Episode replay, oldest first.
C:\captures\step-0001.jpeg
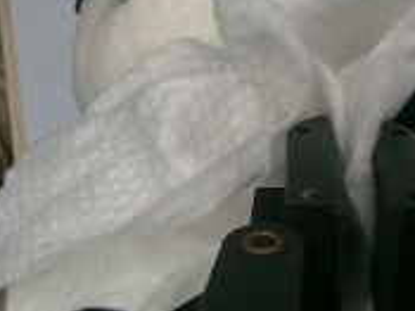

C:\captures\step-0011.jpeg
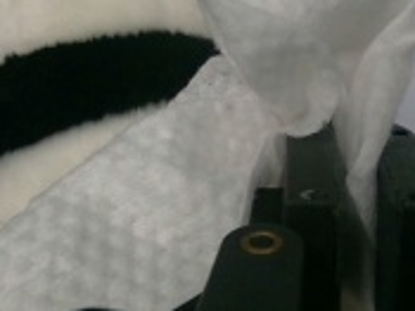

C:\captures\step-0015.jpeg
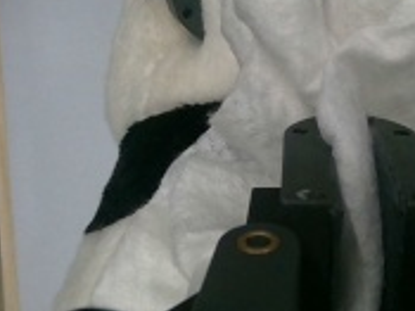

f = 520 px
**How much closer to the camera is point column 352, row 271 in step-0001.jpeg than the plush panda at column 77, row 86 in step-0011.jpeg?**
57 millimeters

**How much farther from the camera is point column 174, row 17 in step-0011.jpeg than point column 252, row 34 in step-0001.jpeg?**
34 millimeters

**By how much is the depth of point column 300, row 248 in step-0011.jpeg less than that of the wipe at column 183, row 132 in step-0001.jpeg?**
56 millimeters

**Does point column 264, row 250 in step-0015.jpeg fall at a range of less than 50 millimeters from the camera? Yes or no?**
no

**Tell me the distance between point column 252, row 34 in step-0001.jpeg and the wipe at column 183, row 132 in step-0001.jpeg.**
29 millimeters

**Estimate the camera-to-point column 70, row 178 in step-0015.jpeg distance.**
272 millimeters

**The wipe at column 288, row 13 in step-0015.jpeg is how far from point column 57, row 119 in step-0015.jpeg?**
195 millimeters

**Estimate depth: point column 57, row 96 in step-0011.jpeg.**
145 millimeters

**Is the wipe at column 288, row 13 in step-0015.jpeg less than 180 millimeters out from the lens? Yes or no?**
yes

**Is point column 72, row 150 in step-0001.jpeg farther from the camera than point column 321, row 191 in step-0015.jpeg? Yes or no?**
yes

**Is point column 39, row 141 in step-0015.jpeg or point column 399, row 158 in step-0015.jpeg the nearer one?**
point column 399, row 158 in step-0015.jpeg

